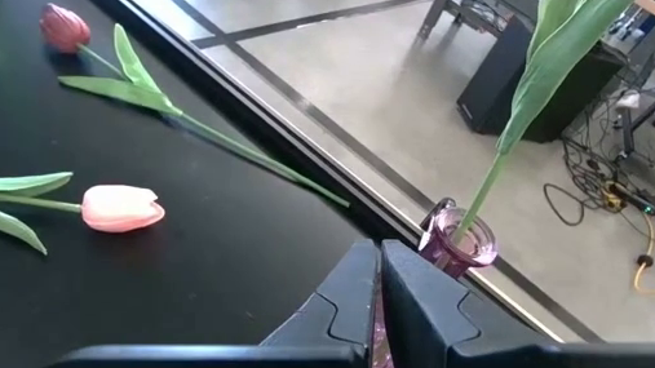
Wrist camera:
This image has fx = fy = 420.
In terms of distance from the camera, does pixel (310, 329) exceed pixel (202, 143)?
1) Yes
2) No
2
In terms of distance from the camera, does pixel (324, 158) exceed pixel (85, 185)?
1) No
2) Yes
2
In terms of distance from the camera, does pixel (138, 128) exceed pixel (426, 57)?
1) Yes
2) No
2
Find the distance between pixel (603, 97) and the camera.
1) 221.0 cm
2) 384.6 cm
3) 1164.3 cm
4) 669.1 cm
1
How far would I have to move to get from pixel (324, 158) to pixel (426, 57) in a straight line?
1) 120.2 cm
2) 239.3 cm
2
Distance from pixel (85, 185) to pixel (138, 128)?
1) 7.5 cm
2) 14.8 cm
1
